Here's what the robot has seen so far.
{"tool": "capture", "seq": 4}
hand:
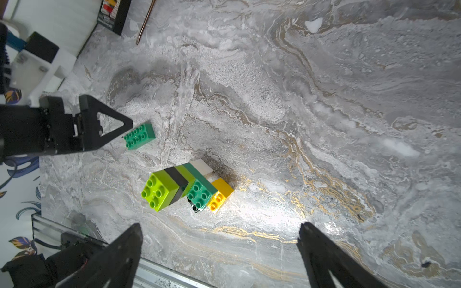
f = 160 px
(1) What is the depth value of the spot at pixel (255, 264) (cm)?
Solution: 26.1
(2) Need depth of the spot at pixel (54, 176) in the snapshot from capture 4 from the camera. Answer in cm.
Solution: 49.8
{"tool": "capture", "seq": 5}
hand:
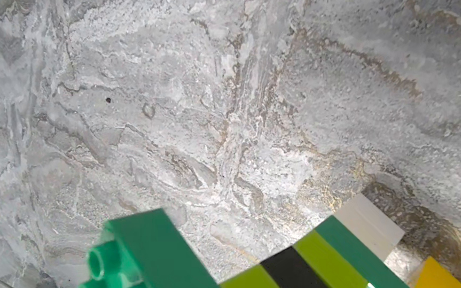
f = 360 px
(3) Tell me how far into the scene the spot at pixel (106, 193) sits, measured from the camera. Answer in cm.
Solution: 34.8
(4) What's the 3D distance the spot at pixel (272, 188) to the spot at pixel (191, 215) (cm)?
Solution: 8.0
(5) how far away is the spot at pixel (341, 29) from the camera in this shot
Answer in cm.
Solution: 18.7
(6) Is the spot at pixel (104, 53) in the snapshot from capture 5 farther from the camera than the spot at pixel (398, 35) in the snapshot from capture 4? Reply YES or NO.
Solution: YES
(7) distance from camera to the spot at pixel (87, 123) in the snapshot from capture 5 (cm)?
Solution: 35.0
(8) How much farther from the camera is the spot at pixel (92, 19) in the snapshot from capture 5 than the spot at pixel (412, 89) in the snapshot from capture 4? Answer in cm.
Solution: 13.6
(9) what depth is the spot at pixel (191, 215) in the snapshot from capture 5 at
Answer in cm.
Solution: 28.1
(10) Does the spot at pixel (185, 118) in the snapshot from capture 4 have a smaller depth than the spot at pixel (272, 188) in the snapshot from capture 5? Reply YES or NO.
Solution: NO
